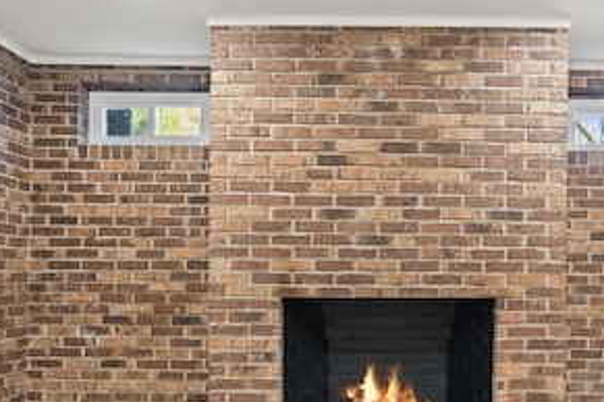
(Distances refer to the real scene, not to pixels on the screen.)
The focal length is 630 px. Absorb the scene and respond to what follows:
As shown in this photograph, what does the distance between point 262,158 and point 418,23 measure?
3.91ft

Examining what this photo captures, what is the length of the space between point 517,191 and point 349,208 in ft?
3.22

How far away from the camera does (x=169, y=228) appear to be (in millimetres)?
4563

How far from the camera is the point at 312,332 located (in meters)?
4.08

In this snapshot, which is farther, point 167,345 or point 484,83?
point 167,345

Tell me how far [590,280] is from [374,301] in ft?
5.17

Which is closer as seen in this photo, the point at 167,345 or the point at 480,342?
the point at 480,342

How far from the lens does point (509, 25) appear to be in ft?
12.0

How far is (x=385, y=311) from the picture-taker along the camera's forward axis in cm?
406

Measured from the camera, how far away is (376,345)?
4154 mm

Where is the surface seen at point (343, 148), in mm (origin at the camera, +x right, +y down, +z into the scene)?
(256, -296, 3709)

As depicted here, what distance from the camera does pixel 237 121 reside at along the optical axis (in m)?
3.81

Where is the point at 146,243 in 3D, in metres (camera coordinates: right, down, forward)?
(-1.06, 0.32, 4.57)

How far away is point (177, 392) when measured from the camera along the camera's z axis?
4432 millimetres

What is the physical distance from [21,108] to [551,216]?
3620mm

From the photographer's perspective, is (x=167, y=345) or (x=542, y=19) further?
(x=167, y=345)

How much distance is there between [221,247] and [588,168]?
8.54ft

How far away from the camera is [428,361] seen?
13.6 feet

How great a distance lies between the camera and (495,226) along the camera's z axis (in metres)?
3.55

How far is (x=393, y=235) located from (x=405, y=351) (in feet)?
3.24

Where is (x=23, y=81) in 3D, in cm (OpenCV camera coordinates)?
(-188, -79, 478)
